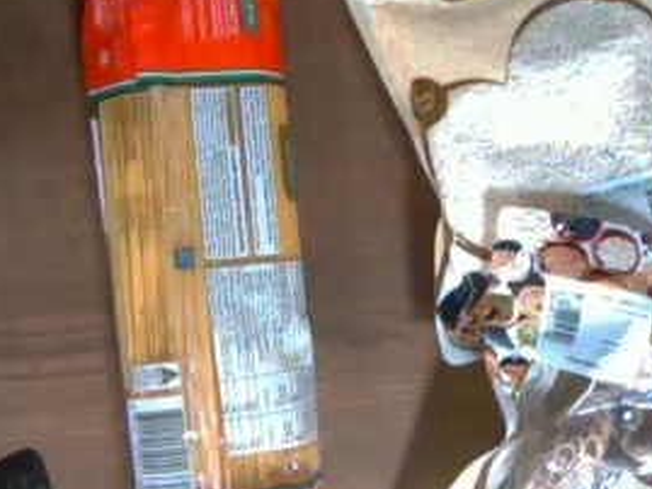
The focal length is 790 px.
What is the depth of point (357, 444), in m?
0.373
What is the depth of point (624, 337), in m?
0.342
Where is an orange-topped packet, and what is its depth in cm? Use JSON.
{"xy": [180, 25], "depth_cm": 34.0}
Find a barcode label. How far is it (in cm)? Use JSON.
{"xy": [158, 446], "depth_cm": 33.0}
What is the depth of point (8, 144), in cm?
36.1
